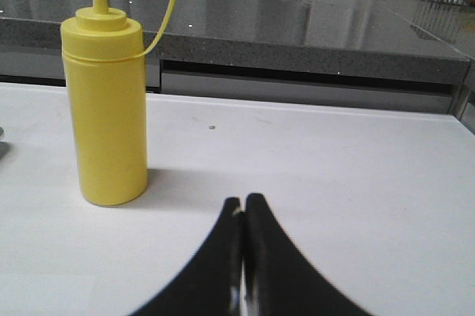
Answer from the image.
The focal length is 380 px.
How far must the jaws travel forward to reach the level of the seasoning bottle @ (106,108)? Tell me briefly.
0.196m in the pointing direction.

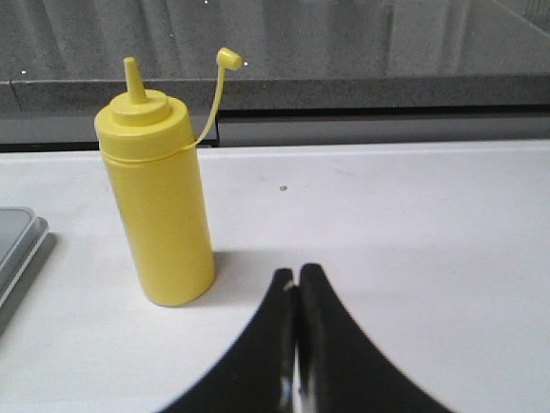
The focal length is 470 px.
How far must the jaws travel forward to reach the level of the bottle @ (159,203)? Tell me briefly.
0.199m in the pointing direction.

